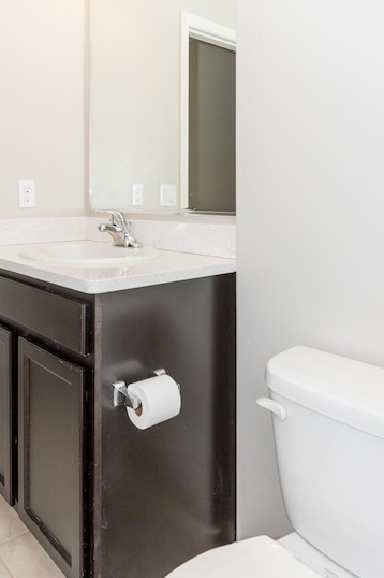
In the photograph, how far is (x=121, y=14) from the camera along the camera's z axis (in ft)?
5.72

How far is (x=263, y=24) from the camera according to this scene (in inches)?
48.6

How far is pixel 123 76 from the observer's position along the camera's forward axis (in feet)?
5.85

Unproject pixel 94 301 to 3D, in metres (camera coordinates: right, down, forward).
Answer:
(-0.22, 0.02, 1.10)

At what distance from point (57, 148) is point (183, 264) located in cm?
92

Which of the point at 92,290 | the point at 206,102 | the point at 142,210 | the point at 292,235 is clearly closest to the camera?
the point at 92,290

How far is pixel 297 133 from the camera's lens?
1.20 metres

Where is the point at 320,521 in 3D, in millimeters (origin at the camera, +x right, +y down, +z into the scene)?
(242, 439, 1069)

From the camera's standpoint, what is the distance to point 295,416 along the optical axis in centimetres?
107

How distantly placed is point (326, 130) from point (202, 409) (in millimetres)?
785

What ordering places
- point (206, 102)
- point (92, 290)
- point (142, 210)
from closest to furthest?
point (92, 290) < point (206, 102) < point (142, 210)

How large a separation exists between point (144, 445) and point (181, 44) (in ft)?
3.95

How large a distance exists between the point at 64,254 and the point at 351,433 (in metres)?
1.04

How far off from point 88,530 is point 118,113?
1.37 metres

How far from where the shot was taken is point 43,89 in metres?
1.82

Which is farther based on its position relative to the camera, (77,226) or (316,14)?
(77,226)

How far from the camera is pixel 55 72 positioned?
6.06ft

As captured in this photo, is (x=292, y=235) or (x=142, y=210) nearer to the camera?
(x=292, y=235)

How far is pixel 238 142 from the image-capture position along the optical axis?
4.41ft

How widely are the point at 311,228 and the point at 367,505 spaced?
57 centimetres

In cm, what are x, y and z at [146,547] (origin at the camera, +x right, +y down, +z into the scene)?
(-12, 61, 129)

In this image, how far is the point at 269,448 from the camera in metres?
1.42

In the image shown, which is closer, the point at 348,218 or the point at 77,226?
the point at 348,218
